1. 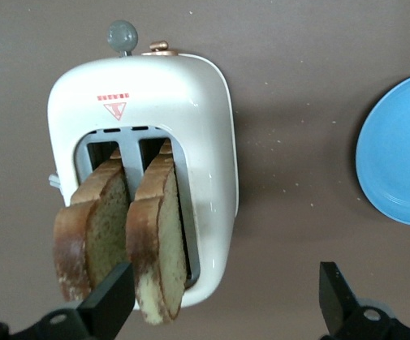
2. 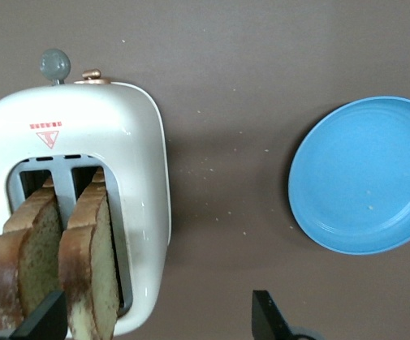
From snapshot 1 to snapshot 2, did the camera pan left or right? right
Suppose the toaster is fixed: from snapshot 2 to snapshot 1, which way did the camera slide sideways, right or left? left
